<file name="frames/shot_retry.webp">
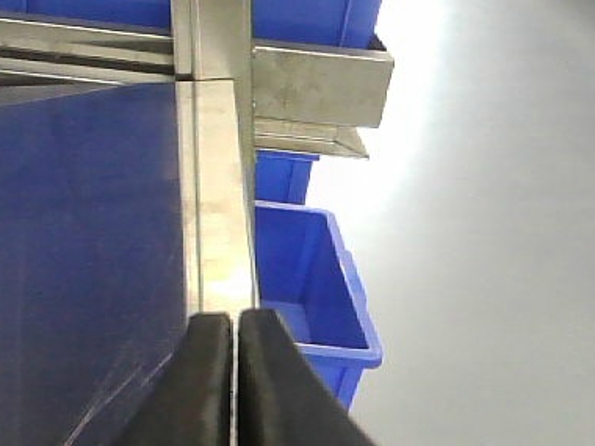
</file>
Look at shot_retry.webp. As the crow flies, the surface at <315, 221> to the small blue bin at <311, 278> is 0.09 metres.
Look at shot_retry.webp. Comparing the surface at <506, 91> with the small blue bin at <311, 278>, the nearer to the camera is the small blue bin at <311, 278>.
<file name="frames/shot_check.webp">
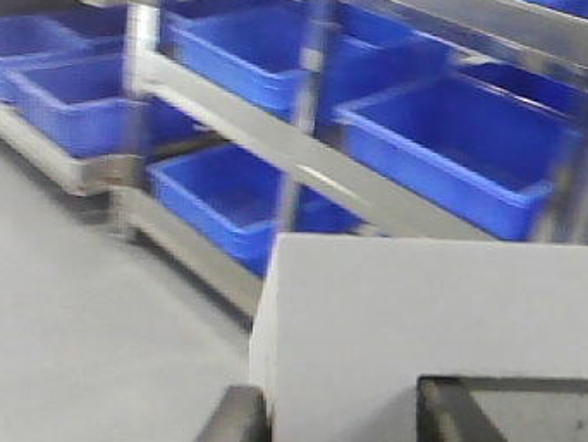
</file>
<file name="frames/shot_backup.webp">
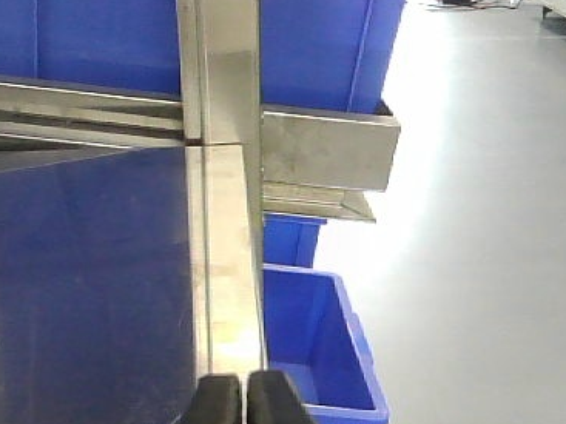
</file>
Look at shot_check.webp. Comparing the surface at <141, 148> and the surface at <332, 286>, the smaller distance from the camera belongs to the surface at <332, 286>.
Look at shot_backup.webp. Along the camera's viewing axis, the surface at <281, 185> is 0.74 metres out.
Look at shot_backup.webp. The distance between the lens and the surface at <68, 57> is 0.70 metres.
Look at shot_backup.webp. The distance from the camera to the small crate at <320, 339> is 1.25 metres.
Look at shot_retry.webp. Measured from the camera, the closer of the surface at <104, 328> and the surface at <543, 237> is the surface at <104, 328>.
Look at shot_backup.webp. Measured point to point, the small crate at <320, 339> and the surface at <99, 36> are 0.71 metres apart.
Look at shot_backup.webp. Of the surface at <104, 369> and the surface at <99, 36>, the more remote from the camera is the surface at <99, 36>.
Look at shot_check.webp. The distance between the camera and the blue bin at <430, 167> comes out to 1.59 metres.
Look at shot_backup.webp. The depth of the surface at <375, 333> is 1.73 metres.
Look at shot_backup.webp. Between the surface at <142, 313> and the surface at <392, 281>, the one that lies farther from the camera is the surface at <392, 281>.
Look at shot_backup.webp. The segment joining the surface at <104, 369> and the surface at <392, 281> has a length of 1.61 metres.
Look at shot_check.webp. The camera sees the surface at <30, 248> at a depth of 2.41 metres.
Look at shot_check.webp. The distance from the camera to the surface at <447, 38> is 1.51 metres.
